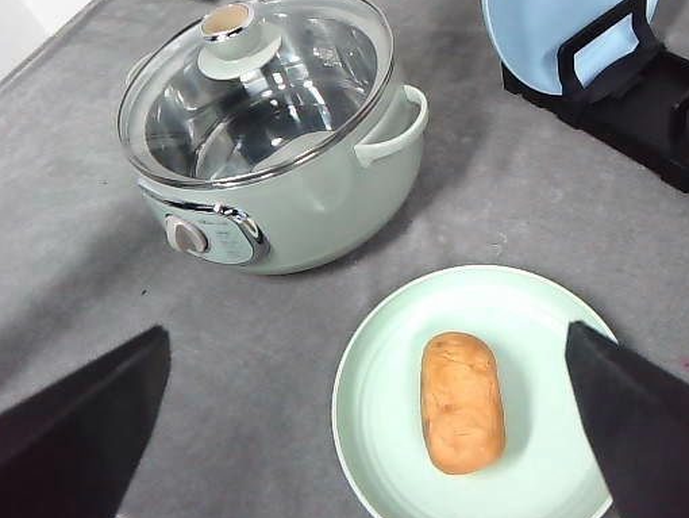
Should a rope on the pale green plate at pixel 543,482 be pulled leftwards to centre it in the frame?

yes

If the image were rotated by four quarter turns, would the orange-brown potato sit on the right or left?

right

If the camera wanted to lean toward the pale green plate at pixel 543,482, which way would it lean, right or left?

right

